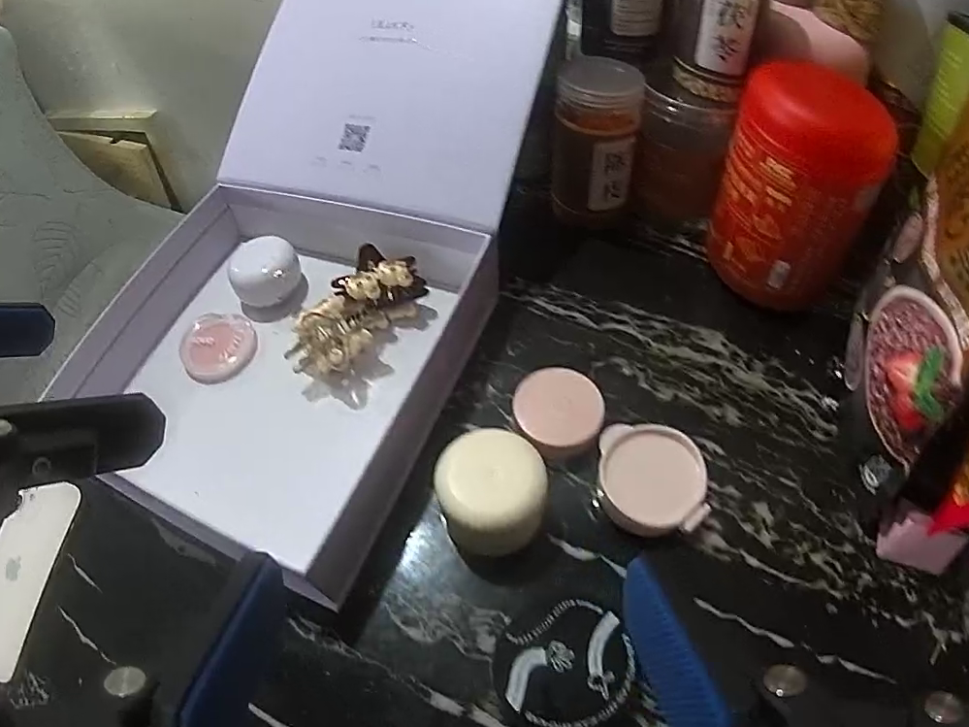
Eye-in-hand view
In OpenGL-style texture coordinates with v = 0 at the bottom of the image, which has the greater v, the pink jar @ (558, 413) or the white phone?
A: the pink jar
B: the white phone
A

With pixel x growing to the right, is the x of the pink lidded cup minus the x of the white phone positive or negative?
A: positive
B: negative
A

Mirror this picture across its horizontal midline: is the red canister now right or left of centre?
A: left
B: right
B

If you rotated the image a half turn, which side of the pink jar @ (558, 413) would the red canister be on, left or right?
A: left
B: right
A

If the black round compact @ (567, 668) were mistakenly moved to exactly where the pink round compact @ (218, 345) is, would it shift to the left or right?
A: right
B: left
B

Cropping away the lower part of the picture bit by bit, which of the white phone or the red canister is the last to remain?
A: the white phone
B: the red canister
B

